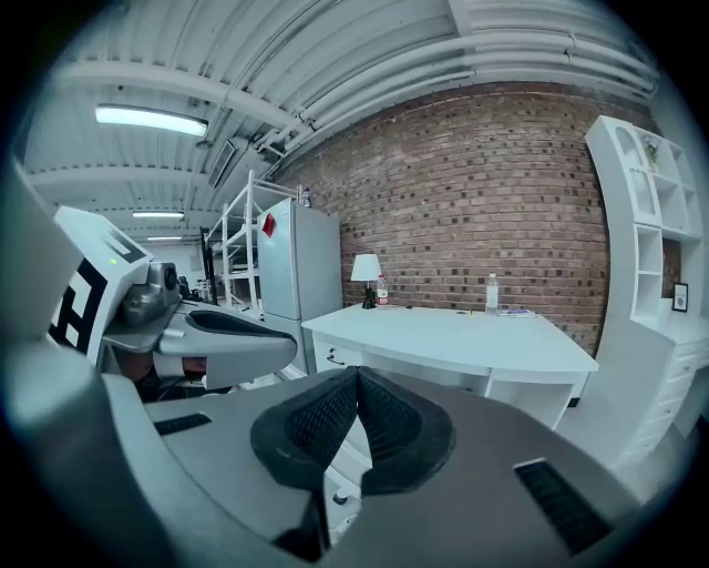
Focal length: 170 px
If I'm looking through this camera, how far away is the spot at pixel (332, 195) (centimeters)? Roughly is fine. Approximately 156 centimeters.
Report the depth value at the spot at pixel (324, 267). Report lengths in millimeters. Approximately 1318 millimeters.
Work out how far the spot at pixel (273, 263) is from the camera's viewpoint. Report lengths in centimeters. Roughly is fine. Approximately 119 centimeters.
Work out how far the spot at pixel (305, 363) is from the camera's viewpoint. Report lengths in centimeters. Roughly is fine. Approximately 117 centimeters.
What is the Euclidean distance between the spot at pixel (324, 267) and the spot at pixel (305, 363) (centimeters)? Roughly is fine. Approximately 76 centimeters.
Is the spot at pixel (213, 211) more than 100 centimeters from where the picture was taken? Yes.
